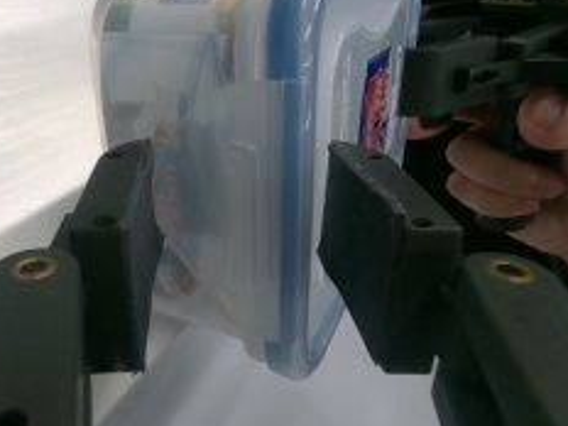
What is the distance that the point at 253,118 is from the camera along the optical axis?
10.6 cm

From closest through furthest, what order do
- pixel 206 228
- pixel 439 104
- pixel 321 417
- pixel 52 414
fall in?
1. pixel 52 414
2. pixel 206 228
3. pixel 439 104
4. pixel 321 417

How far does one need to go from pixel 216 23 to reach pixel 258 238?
0.156 ft

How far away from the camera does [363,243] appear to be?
9.4cm

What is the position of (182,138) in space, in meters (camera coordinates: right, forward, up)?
(-0.024, 0.123, 0.018)

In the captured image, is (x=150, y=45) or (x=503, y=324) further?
(x=150, y=45)

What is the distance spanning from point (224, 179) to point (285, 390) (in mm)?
350

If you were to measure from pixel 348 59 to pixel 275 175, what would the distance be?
0.140ft

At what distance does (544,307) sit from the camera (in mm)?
72

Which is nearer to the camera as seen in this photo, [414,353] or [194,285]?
[414,353]

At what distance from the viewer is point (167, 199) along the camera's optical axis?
0.137 m

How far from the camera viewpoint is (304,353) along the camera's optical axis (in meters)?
0.141

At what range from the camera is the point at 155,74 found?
12.1 centimetres

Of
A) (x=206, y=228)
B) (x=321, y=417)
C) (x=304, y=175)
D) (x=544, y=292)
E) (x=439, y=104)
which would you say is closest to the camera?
(x=544, y=292)

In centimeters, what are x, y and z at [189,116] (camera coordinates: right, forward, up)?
(-2.2, 11.8, 2.2)

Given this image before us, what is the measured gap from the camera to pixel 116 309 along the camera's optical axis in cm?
8.1

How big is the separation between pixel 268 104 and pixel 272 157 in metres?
0.011

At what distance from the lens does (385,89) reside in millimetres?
176

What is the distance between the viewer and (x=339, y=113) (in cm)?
13.3

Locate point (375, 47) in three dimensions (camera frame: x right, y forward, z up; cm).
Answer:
(2.6, 15.6, 4.7)

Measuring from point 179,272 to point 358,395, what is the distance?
38.6cm

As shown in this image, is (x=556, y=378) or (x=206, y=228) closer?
(x=556, y=378)

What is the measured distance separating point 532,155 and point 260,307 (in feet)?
0.576
